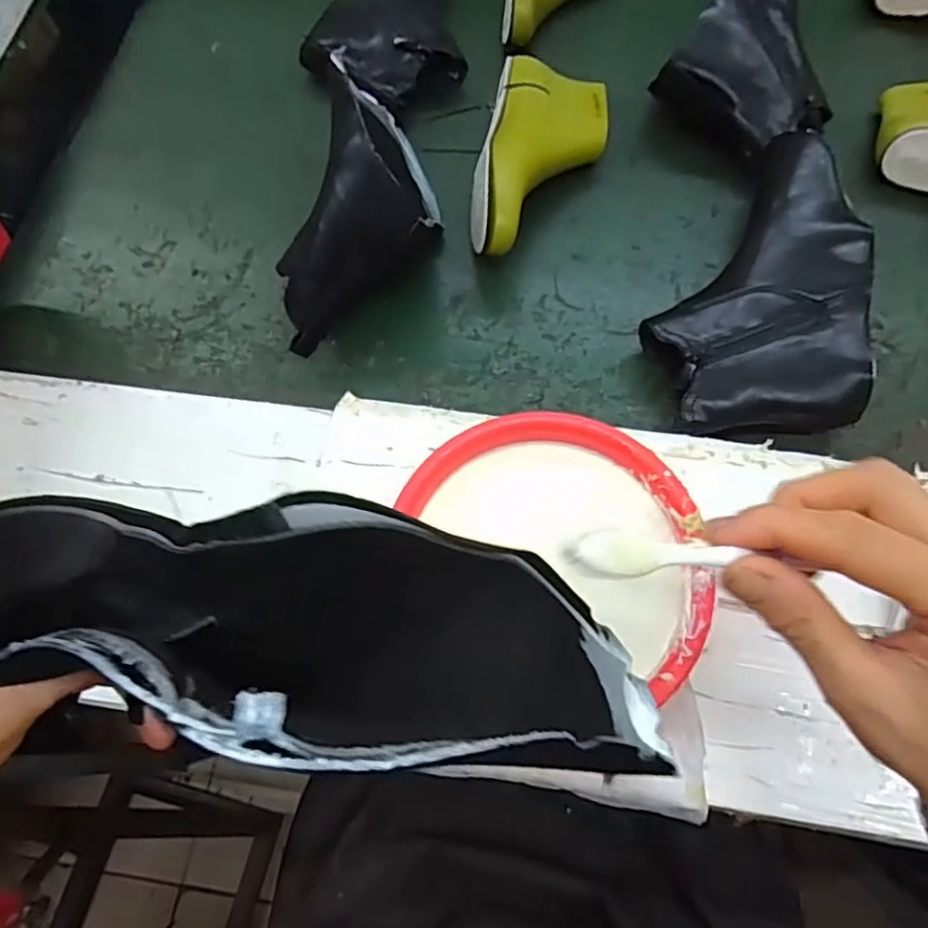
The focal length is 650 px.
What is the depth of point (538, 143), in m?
0.551
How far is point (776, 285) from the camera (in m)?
0.491
